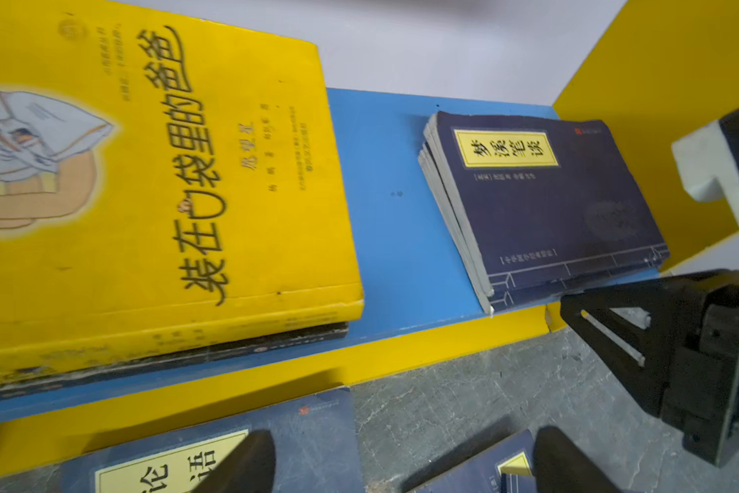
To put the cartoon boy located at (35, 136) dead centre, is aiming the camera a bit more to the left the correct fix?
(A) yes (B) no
(A)
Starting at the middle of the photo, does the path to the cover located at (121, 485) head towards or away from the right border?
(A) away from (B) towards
(A)
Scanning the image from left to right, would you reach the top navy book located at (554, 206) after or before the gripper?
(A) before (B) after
(B)
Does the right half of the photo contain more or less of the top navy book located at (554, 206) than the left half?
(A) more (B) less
(A)
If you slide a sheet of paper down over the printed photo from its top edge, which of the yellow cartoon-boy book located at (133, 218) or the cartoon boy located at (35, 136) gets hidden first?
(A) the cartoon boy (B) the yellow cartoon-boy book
(A)
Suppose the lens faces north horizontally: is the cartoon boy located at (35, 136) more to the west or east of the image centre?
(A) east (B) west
(B)
